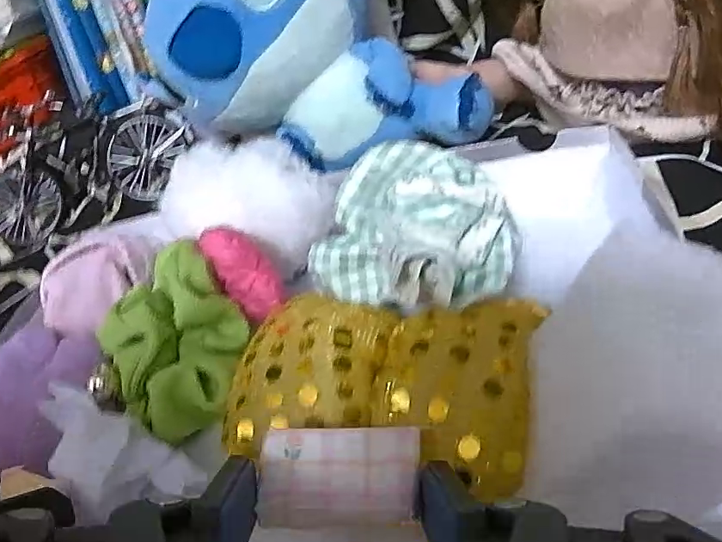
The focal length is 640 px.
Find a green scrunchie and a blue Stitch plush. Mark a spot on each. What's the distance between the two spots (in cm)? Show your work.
Green scrunchie: pixel (174, 339), depth ≈ 24.2 cm
Blue Stitch plush: pixel (256, 16), depth ≈ 30.9 cm
Gap across the image ≈ 16.8 cm
Depth gap = 30.9 − 24.2 = 6.7 cm
Total distance = √(gap across the image² + depth gap²) = √(16.8² + 6.7²) = 18.1 cm
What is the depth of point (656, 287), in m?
0.134
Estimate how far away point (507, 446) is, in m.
0.167
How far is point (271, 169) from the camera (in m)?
0.277
